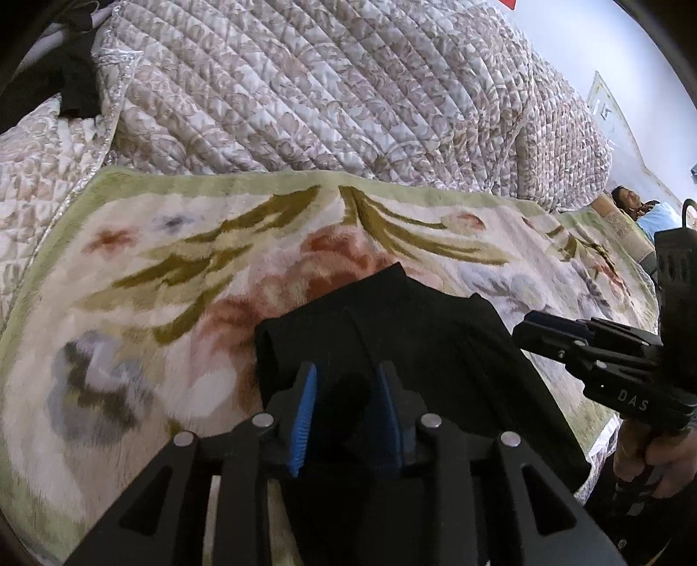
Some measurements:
Q: Which one is more distant from the lens: the quilted bedspread at <331, 87> or the plush blanket at <174, 270>?
A: The quilted bedspread
Q: What's the range from the camera to the surface at <512, 110>, in m?
A: 0.371 meters
Q: Along the viewing direction, how far away is the surface at <406, 366>, in m?
A: 0.159 meters
Q: Find the distance between the surface at <465, 176> and the camera. Answer in m.
A: 0.516 meters
Q: Estimate the distance from the camera to the surface at <393, 224>. Answer in m.
A: 0.332 meters
